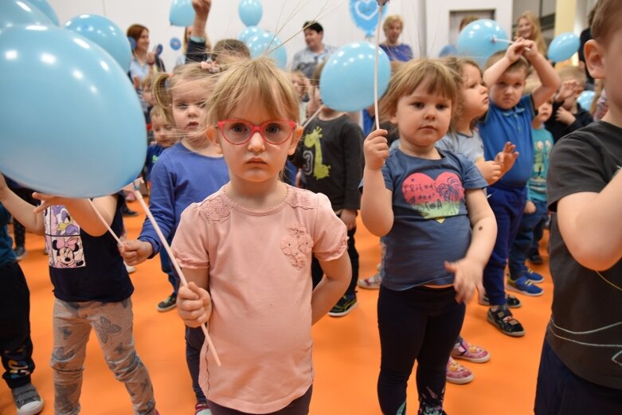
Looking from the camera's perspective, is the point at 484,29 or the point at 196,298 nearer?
the point at 196,298

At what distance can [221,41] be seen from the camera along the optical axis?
1.51 metres

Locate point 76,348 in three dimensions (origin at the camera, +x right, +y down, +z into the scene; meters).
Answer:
(-0.69, 0.42, 1.26)

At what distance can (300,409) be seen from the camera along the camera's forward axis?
0.89 meters

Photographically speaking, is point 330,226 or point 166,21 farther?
point 166,21

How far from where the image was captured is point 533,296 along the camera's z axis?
224 centimetres

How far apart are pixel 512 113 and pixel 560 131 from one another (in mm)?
834

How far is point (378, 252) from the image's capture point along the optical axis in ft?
9.62

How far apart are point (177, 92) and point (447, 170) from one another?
0.82 m

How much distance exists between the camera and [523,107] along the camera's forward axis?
73.9 inches

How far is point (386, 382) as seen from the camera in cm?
121

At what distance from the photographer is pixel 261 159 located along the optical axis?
0.77 metres

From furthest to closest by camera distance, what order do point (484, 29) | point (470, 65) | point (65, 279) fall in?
point (484, 29) > point (470, 65) > point (65, 279)

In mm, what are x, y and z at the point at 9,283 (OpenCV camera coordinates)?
(-982, 249, 1395)

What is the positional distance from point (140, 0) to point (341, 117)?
4.02 meters

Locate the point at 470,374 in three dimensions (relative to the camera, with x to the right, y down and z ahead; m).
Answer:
(0.60, 0.63, 1.62)

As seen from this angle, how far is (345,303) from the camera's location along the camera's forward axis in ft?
7.00

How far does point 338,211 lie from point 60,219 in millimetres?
1212

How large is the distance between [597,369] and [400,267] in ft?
1.68

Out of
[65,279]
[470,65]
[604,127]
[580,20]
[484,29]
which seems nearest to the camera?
[604,127]

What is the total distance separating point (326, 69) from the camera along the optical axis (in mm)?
1652

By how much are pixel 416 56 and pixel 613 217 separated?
88 cm

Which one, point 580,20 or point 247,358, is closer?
point 247,358
